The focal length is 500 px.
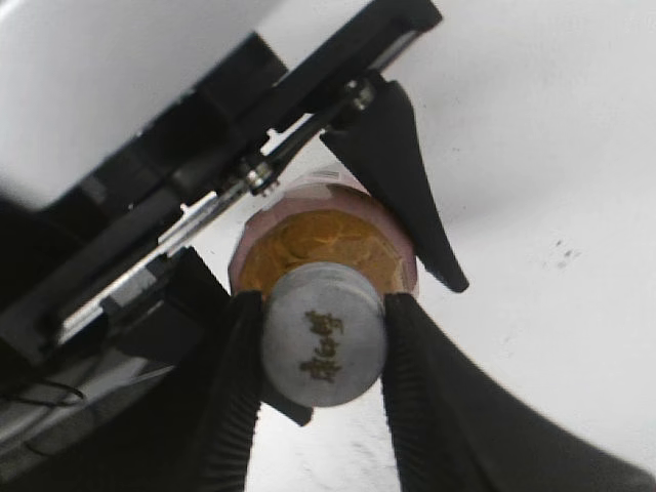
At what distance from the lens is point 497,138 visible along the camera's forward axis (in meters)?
0.315

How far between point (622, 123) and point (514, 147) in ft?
0.222

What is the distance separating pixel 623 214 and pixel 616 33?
0.111 metres

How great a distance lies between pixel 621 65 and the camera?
1.012 feet

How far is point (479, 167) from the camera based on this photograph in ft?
1.041

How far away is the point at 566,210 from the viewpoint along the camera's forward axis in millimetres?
322

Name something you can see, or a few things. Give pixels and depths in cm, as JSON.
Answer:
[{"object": "cap", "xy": [323, 347], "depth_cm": 10.6}]

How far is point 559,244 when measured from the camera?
1.066 ft

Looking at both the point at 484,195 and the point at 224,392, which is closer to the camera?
the point at 224,392

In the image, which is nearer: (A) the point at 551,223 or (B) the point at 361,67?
(B) the point at 361,67

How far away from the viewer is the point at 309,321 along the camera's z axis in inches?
4.13

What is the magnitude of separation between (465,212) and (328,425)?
0.552 feet

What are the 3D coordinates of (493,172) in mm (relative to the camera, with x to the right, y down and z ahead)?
(103, -34, 318)

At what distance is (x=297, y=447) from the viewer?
340 millimetres

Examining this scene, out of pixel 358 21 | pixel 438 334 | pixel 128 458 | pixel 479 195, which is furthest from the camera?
pixel 479 195

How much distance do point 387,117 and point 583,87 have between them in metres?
0.228

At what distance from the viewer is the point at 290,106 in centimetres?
12.7

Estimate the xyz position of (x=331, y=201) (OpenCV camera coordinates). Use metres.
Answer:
(0.000, -0.008, 0.155)
